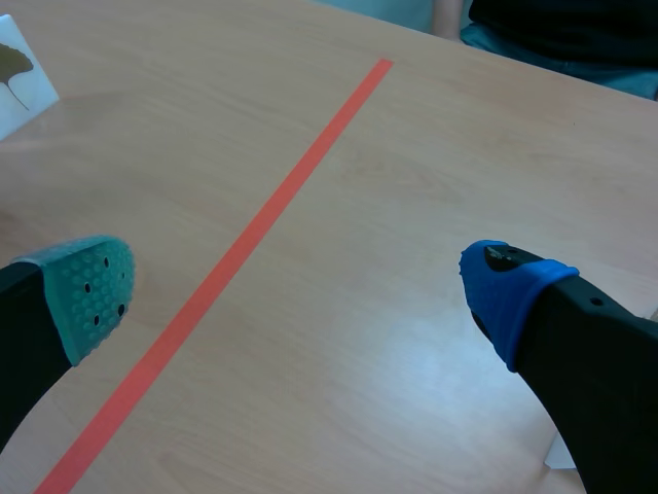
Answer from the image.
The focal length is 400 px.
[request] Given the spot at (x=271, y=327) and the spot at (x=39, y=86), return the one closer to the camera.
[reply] I'd say the spot at (x=271, y=327).
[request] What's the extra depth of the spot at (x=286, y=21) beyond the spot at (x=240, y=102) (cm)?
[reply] By about 10.8 centimetres.
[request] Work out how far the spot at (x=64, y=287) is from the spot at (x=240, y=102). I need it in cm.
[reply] It's about 44.9 centimetres.
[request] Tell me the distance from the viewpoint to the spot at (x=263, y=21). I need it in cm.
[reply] I'd say 60.0 centimetres.
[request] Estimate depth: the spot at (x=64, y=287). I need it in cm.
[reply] Depth: 8.7 centimetres.
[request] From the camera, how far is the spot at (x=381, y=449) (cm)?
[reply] It's 28.7 centimetres away.
